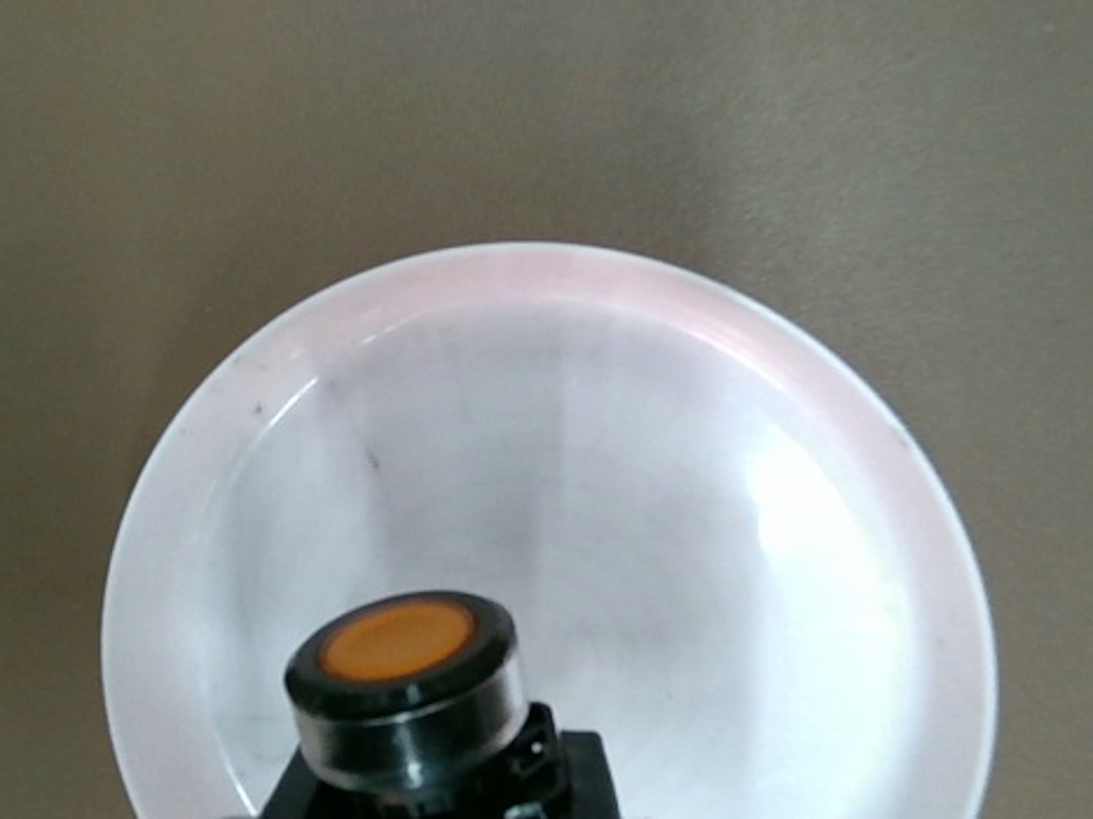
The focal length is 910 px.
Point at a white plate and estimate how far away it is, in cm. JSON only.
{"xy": [583, 436], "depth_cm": 19.0}
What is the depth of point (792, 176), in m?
0.183
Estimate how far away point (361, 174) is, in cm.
19.3
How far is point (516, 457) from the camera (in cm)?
19.3
